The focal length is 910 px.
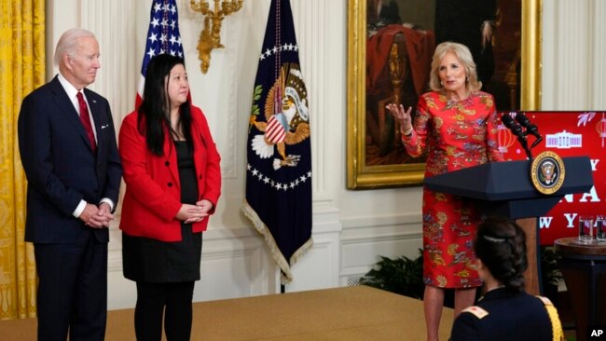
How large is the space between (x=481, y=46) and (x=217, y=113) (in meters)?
2.85

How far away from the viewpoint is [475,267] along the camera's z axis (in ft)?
16.3

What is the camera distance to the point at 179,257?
4621 mm

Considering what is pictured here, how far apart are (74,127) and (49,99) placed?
0.17 m

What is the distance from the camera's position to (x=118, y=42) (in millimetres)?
6445

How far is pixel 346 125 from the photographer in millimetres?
7629

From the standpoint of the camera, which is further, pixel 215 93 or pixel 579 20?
pixel 579 20

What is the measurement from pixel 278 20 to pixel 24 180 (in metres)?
2.21

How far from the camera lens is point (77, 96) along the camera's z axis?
442 cm

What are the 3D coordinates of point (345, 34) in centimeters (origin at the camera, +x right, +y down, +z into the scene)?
(35, -113, 758)

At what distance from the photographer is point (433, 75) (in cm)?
511

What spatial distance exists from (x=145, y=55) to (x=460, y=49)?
7.54ft

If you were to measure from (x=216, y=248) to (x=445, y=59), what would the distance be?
2.72 meters

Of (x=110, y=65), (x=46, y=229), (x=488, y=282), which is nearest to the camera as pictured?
(x=488, y=282)

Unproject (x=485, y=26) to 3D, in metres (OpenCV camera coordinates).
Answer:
(1.69, -1.34, 8.41)

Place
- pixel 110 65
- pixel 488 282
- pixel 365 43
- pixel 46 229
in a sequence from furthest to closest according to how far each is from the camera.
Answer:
pixel 365 43 → pixel 110 65 → pixel 46 229 → pixel 488 282

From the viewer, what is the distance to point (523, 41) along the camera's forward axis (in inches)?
340

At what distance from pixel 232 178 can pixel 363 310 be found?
1.45 meters

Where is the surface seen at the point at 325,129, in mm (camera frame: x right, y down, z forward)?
(188, -334, 7461)

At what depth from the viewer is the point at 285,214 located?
6867 mm

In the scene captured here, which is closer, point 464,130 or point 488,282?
point 488,282

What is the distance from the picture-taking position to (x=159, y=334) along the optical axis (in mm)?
4645

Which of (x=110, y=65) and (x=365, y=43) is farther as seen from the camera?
(x=365, y=43)
